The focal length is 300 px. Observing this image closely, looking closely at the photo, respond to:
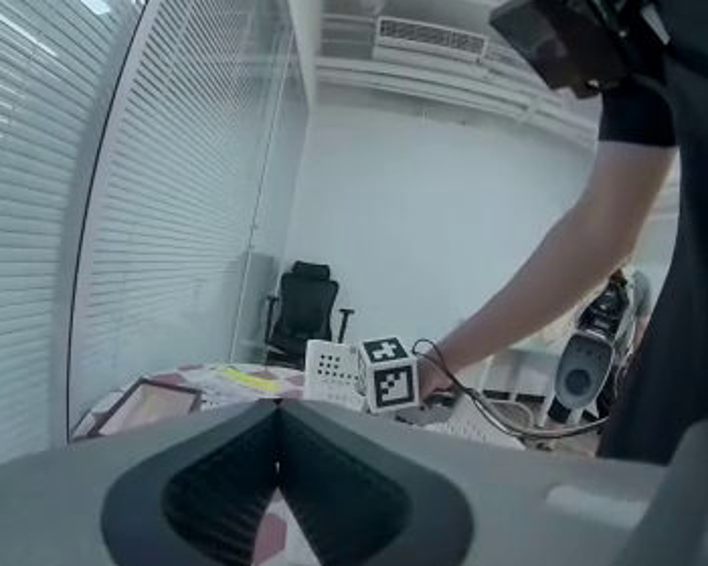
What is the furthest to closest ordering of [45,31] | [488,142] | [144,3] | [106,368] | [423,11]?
[488,142] → [423,11] → [106,368] → [144,3] → [45,31]

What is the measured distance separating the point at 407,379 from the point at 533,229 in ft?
10.54

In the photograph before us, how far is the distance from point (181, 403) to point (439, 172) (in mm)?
2970

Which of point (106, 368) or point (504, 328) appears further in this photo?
point (106, 368)

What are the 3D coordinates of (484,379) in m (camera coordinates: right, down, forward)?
(1.061, 0.772, 2.437)

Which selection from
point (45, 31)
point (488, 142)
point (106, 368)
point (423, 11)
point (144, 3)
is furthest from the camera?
point (488, 142)

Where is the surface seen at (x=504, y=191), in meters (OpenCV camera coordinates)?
(1.540, -0.886, 2.952)

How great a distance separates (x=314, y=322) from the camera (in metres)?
2.63

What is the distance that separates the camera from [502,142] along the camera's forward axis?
115.19 inches

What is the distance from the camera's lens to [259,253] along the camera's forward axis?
1.79 m

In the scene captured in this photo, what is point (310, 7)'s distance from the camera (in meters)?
1.64

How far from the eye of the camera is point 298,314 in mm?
2605

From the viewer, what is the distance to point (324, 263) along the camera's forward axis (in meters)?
2.85

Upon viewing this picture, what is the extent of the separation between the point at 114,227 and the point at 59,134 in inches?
8.98

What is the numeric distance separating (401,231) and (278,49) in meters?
1.94

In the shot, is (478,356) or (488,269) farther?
(488,269)

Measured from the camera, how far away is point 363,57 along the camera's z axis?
2.54m

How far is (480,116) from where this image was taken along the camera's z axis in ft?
9.50

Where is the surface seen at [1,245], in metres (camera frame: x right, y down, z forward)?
(-0.479, -0.041, 0.245)

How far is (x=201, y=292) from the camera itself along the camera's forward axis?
101.9cm

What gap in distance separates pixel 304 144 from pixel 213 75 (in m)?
2.09

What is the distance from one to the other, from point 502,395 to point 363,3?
400.3 centimetres

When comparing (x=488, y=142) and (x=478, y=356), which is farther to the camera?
(x=488, y=142)
